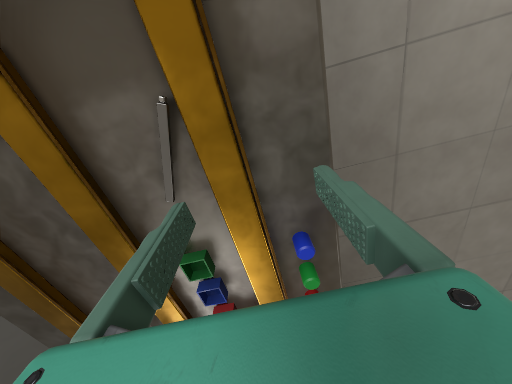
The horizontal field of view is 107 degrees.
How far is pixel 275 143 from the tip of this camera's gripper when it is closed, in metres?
0.216

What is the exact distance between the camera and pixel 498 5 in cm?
91.9

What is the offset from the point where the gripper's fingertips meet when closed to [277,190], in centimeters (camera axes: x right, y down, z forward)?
(4.7, -0.7, 23.5)

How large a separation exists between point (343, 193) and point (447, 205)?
76.82 inches

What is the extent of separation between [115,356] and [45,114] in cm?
42.6

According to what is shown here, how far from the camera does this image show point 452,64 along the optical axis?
3.359 feet

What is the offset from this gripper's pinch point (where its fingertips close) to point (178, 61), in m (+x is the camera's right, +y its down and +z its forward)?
(-0.101, -0.181, 0.110)

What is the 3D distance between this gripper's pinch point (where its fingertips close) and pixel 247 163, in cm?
18.4

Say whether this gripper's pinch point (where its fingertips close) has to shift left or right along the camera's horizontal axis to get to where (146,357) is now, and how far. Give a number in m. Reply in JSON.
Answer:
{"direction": "left", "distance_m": 0.020}

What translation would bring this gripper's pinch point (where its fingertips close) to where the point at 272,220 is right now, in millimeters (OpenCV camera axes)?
(40, 59, 268)

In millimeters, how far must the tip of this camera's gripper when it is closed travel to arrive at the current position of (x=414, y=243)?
102

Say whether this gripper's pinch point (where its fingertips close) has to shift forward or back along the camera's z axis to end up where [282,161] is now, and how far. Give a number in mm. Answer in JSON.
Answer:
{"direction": "forward", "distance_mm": 208}

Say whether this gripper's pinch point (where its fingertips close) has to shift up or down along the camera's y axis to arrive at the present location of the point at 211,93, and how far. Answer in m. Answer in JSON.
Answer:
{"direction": "up", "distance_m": 0.147}

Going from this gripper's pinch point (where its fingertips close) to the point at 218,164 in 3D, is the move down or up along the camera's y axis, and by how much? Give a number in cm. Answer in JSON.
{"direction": "up", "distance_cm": 5.1}

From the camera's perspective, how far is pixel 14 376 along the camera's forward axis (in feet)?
4.015

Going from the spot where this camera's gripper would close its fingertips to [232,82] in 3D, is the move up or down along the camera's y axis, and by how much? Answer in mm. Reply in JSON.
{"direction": "up", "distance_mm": 174}

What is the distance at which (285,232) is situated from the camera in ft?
1.413

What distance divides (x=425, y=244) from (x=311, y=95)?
302 mm

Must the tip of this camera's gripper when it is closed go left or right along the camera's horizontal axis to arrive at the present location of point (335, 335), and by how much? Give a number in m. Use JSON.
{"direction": "right", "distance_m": 0.019}

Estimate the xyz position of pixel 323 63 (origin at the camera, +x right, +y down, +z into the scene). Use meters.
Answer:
(0.103, -0.195, 0.287)
